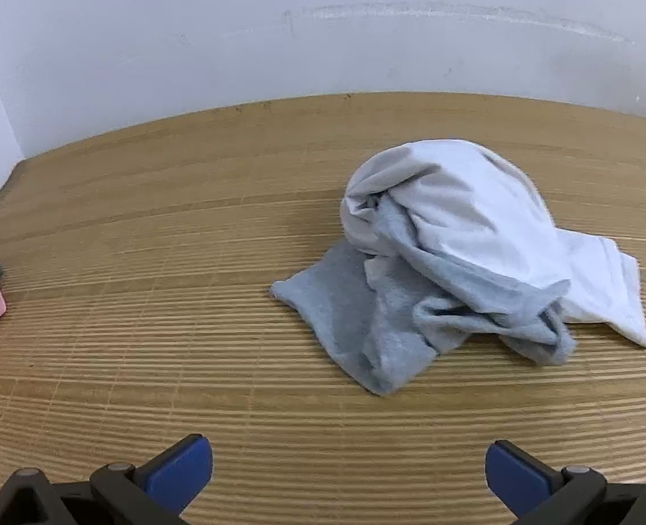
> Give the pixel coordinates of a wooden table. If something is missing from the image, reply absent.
(156, 277)
